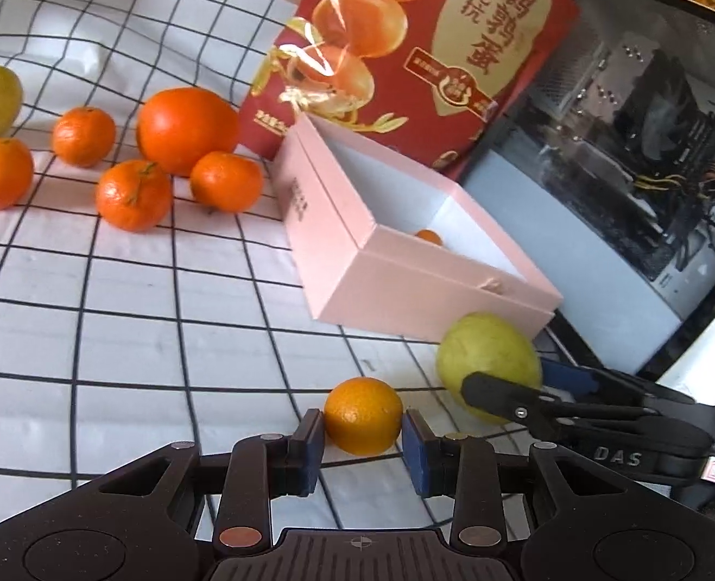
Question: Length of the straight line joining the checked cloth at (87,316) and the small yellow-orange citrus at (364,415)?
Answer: Taking depth into account, the checked cloth at (87,316) and the small yellow-orange citrus at (364,415) are 13 cm apart.

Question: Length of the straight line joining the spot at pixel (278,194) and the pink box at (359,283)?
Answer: Taking depth into account, the spot at pixel (278,194) and the pink box at (359,283) are 14 cm apart.

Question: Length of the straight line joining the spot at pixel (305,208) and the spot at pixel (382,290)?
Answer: Taking depth into account, the spot at pixel (305,208) and the spot at pixel (382,290) are 8 cm apart.

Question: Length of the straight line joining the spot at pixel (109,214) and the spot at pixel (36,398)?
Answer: Taking depth into account, the spot at pixel (109,214) and the spot at pixel (36,398) are 11 cm apart.

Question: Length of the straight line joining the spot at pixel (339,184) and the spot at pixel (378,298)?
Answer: Taking depth into account, the spot at pixel (339,184) and the spot at pixel (378,298) are 7 cm apart.

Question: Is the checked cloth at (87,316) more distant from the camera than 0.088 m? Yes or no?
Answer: yes

